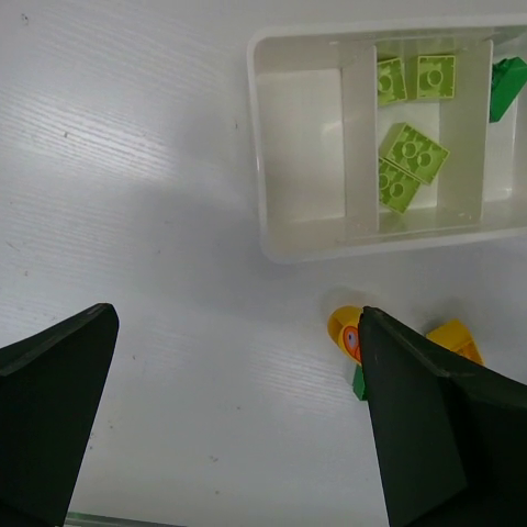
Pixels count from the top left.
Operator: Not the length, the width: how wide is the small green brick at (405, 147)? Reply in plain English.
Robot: In reality, the small green brick at (405, 147) is 3.1 cm wide.
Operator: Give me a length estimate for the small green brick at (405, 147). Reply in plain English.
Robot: Taking its longest dimension, the small green brick at (405, 147) measures about 5.3 cm.
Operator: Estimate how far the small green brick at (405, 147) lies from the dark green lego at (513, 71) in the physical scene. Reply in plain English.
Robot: The straight-line distance between the dark green lego at (513, 71) and the small green brick at (405, 147) is 9.9 cm.
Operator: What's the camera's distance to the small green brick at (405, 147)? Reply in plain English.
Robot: The scene depth at the small green brick at (405, 147) is 35.6 cm.
